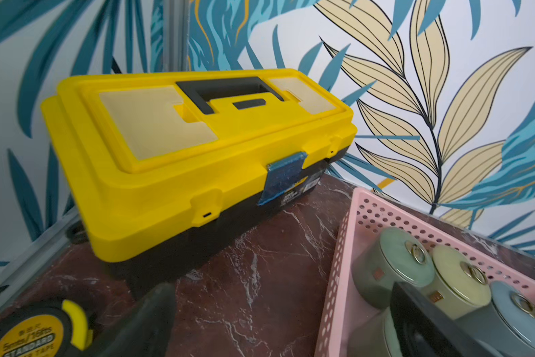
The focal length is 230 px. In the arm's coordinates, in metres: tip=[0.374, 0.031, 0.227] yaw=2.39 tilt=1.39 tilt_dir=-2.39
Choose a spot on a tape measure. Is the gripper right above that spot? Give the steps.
Tape measure: at (29, 337)
Spot straight below the gripper: below the image
Offset right in the image: about -0.154 m
Offset up in the image: about 0.021 m
Image right, in the arm's axes = (cos(yaw), sin(yaw)) = (cos(2.39), sin(2.39)) = (-0.731, 0.683)
Image up, in the arm's axes = (-sin(yaw), cos(yaw)) = (-0.683, -0.731)
Move = offset right * image right + offset up * image up = -0.154 * (-0.731, 0.683) + 0.021 * (-0.683, -0.731) = (0.098, -0.121) m
New position = tip + move = (0.374, 0.031) + (0.098, -0.121) = (0.472, -0.090) m
Length of the move = sqrt(0.098^2 + (-0.121)^2) = 0.156 m
Lined up (within 0.02 m)? 0.156 >= 0.02, so no
